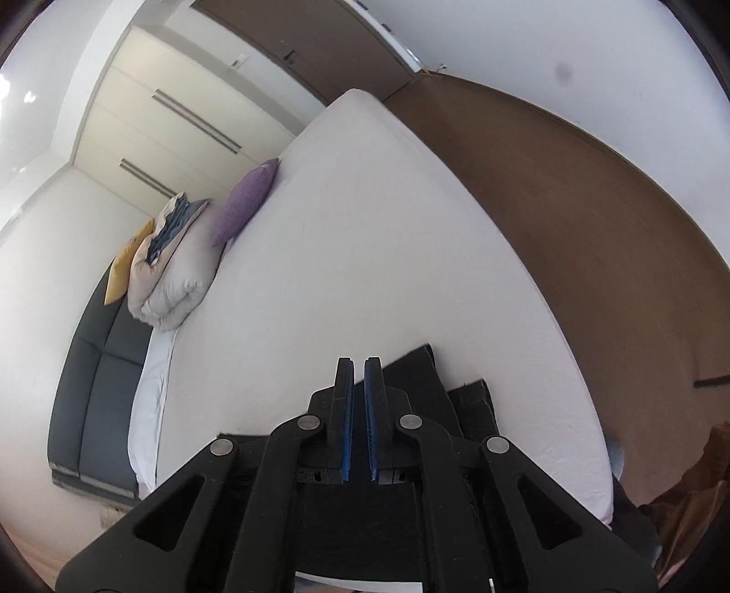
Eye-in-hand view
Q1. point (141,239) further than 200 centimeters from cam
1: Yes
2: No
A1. 2

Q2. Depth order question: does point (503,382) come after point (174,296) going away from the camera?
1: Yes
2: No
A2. 2

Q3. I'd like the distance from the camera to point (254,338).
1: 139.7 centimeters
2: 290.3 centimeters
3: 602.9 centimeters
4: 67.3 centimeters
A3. 4

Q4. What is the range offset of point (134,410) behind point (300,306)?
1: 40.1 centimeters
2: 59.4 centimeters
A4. 2

